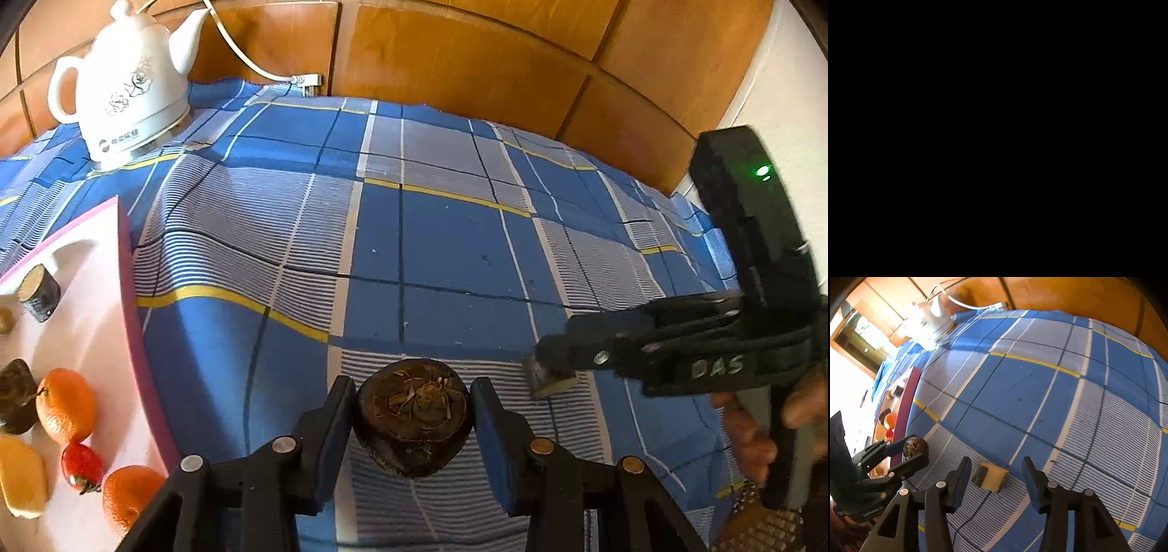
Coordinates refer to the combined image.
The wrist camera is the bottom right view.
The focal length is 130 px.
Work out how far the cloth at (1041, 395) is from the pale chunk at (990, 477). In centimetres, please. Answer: Estimated: 12 centimetres.
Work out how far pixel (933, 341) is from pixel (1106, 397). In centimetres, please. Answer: Estimated: 48 centimetres.
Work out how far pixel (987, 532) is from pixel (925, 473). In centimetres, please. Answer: Estimated: 12 centimetres.
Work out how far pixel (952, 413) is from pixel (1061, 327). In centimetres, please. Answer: Estimated: 27 centimetres.
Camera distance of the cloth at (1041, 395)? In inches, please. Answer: Looks like 6 inches.
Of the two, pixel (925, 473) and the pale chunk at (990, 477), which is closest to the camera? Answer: It looks like the pale chunk at (990, 477) is nearer.
